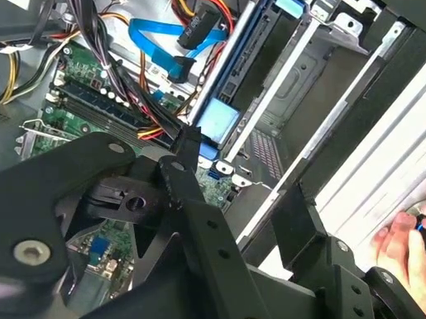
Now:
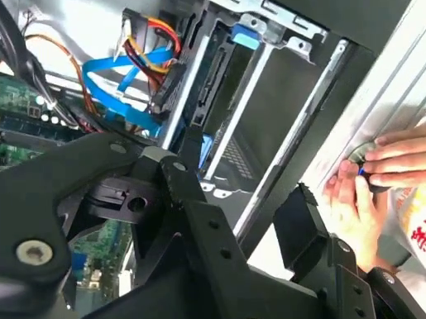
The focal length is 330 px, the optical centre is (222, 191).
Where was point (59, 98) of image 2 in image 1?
[114, 64]
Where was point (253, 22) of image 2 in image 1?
out of view
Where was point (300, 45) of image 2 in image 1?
[350, 24]
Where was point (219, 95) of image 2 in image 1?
[255, 67]
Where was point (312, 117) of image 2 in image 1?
[352, 107]
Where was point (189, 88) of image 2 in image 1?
[225, 56]
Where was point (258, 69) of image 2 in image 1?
[300, 45]
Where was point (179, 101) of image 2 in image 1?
[214, 67]
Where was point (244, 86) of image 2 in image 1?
[283, 63]
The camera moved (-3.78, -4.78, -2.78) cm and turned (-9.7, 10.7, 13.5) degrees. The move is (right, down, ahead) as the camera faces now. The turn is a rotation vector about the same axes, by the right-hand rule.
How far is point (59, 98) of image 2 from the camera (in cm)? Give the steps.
Match in image 1: (114, 64)
Lens distortion: small
Corrected for the turn = (114, 64) rotated by (9.7, -10.7, -13.5) degrees = (-12, 22)
Disparity in y = 22 - 98 = -76 px
Pixels from centre = 22 - 191 = -169 px
Depth = (focal length * move down - pixels from centre * move ahead) / disparity = (330 * (-4.78) - (-169) * (-2.78)) / (-76) = (-1577.4 - 469.82) / (-76) = -2047.22 / (-76) = 26.9 cm
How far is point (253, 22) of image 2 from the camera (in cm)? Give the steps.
Match in image 1: out of view, so can't triangulate
Estimated depth: about 19.2 cm
